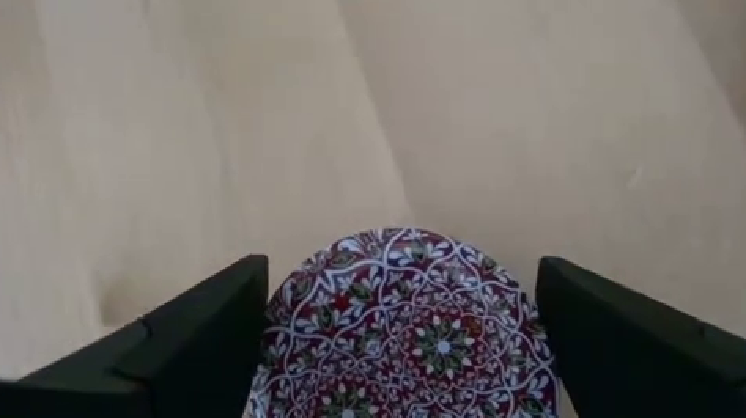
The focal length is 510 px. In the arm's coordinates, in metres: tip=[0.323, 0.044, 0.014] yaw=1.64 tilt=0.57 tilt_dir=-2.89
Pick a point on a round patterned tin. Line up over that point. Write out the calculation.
Round patterned tin: at (403, 388)
Going straight down, the gripper lands at: (410, 278)
Gap right in the image ≈ -0.001 m
Gap up in the image ≈ -0.021 m
Image right, in the arm's axes = (cos(yaw), sin(yaw)) = (cos(1.64), sin(1.64)) = (-0.069, 0.998)
Image up, in the arm's axes = (-sin(yaw), cos(yaw)) = (-0.998, -0.069)
Move = gap right * image right + gap up * image up = -0.001 * (-0.069, 0.998) + (-0.021) * (-0.998, -0.069) = (0.021, 0.000) m
Goal = tip + move = (0.323, 0.044) + (0.021, 0.000) = (0.344, 0.044) m
Distance to move = sqrt(0.021^2 + 0.000^2) = 0.021 m
Lined up to begin with (within 0.02 m)? 0.021 >= 0.02, so no
